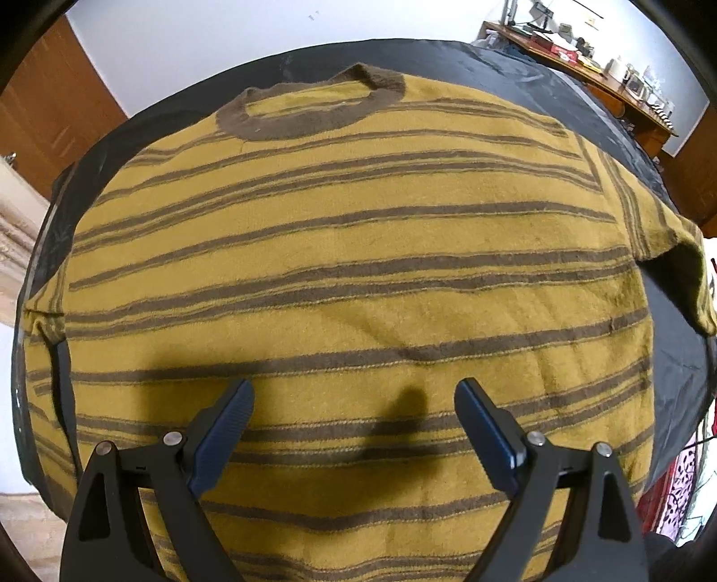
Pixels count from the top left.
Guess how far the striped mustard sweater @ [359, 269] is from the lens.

16.9 centimetres

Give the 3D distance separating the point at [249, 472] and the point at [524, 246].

23.5 centimetres

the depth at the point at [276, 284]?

17.0 centimetres

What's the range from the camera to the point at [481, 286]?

16.0 centimetres

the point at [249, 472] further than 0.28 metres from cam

Nope

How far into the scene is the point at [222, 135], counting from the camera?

22.4 centimetres

